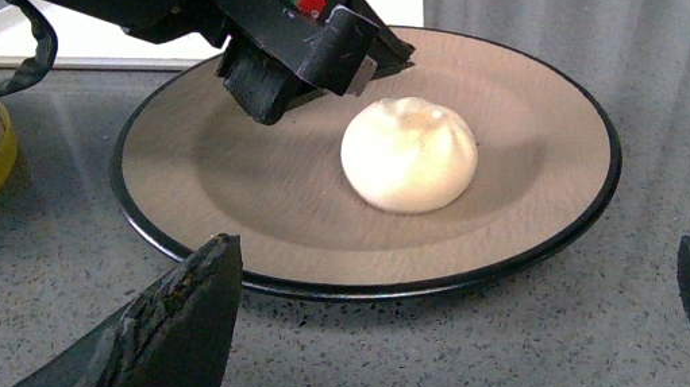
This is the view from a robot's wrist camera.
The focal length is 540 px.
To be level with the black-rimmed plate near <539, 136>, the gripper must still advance 14.9 centimeters.
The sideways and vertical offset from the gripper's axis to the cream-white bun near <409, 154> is 0.6 centimeters left and 4.3 centimeters down.
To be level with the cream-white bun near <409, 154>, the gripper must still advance 10.1 centimeters.
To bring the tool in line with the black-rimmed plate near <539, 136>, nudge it right.
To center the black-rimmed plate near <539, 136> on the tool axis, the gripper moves 5.7 centimeters right and 6.3 centimeters down.
